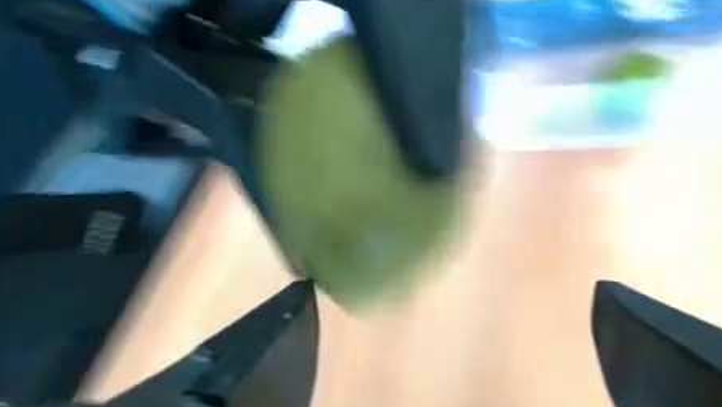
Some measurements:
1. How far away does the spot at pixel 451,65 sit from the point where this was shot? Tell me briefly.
The spot at pixel 451,65 lies at roughly 100 millimetres from the camera.
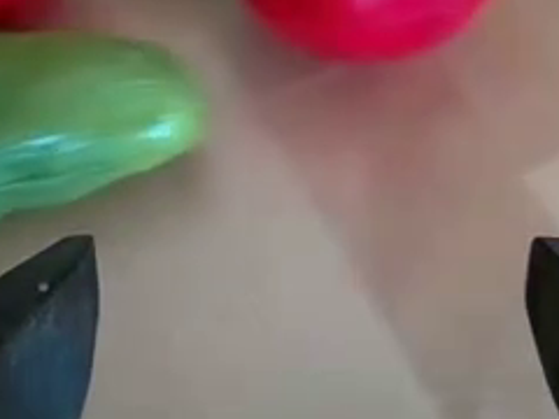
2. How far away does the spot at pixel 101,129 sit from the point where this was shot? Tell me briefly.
The spot at pixel 101,129 lies at roughly 156 millimetres from the camera.
